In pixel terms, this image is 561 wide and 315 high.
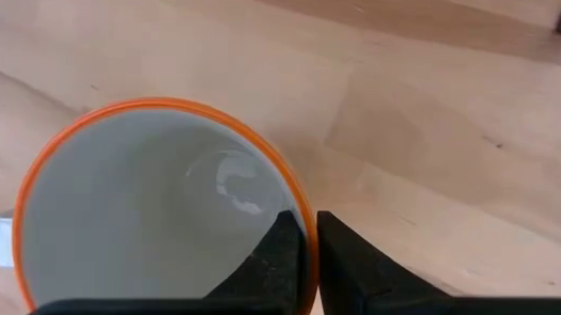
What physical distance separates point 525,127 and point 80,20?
297 millimetres

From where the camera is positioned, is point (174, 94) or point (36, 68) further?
point (36, 68)

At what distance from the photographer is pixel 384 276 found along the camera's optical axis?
0.065 m

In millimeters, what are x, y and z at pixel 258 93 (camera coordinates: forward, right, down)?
(215, -14, -40)

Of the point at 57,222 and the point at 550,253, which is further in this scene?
the point at 550,253

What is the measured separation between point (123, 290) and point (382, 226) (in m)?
0.136

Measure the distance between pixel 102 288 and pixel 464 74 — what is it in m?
0.192

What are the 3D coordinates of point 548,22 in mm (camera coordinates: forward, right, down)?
(168, 129, -65)

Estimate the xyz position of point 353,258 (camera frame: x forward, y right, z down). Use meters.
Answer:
(0.073, 0.015, 0.022)

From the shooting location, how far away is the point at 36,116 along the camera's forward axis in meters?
0.275

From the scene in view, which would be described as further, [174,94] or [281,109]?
[174,94]

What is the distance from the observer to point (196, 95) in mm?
229

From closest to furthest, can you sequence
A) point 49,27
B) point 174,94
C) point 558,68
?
point 558,68
point 174,94
point 49,27

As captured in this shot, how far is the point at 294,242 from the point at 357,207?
125mm

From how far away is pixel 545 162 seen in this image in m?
0.170

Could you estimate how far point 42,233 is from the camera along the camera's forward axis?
10.6cm

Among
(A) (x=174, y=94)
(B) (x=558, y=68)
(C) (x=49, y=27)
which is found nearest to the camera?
(B) (x=558, y=68)

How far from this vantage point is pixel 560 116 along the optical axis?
0.168m

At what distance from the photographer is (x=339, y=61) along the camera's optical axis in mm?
199

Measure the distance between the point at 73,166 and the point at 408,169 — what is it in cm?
15.9

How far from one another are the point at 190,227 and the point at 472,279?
151 millimetres

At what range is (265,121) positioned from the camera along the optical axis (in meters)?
0.214

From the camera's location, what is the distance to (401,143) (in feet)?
0.625
